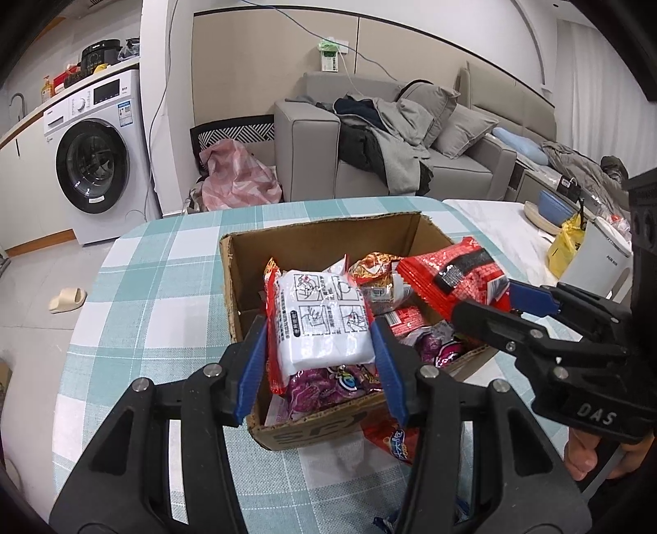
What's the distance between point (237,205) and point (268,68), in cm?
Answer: They're about 94cm apart.
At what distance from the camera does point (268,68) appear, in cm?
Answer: Somewhere near 126cm.
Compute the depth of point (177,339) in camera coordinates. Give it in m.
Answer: Roughly 0.24m.
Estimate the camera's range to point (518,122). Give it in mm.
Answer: The depth is 1681mm.
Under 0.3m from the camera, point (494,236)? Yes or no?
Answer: No
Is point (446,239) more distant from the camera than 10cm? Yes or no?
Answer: Yes
